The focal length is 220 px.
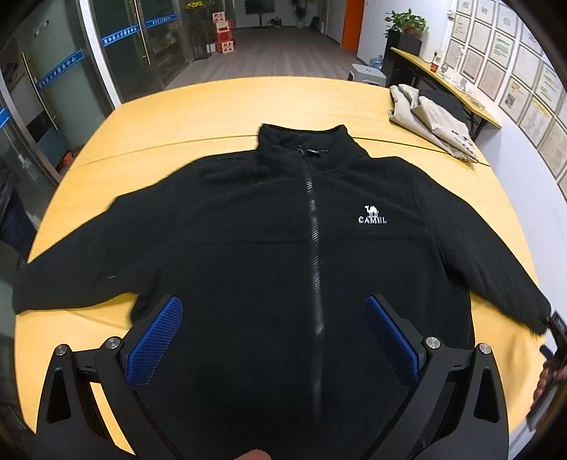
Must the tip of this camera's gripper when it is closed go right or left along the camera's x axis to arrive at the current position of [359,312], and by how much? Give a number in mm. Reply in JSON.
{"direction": "right", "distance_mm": 100}

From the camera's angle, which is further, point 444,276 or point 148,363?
point 444,276

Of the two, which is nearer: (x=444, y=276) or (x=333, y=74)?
(x=444, y=276)

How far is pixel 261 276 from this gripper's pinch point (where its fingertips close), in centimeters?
13.7

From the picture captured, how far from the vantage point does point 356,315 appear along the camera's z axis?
9.31 inches

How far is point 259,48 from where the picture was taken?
3.058 m

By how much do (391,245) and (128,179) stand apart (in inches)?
20.37

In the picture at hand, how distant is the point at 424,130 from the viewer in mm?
434

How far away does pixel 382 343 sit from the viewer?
8.7 centimetres

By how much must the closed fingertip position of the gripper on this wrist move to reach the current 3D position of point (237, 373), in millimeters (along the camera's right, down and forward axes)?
(-43, 119, 76)

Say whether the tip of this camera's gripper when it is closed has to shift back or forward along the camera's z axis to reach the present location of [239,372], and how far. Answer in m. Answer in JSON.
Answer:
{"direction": "forward", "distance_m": 0.077}

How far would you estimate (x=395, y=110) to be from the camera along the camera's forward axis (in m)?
0.460

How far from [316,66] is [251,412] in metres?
3.466

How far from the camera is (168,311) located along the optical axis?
9.6 centimetres

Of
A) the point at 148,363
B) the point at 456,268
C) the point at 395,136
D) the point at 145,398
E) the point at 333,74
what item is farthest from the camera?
the point at 333,74

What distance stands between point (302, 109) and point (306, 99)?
65mm

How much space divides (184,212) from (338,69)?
10.804ft

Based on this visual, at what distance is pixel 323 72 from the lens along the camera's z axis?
225.1 cm

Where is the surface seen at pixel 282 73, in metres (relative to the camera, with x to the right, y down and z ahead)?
(0.078, -2.040, 2.205)

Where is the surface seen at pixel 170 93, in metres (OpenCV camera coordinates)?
(-0.386, -0.520, 0.608)

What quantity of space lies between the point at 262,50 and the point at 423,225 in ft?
14.401

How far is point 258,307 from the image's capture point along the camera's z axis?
0.809 feet

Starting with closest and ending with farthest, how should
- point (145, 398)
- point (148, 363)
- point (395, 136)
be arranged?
1. point (148, 363)
2. point (145, 398)
3. point (395, 136)

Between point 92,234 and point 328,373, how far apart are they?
1.465 ft

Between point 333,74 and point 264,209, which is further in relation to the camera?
point 333,74

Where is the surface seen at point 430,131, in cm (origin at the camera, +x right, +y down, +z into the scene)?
(41.6, -28.3, 43.2)

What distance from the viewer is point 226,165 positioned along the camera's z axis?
0.364 metres
